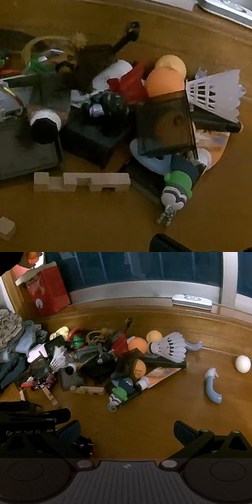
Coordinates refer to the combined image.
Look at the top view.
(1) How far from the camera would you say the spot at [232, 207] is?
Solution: About 27.2 centimetres.
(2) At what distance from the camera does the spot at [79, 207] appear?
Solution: 22.7 centimetres.
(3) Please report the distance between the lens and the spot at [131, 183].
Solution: 25.6 centimetres or so.
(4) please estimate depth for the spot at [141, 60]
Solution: Depth: 38.9 centimetres.
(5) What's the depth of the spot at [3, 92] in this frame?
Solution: It's roughly 24.6 centimetres from the lens.
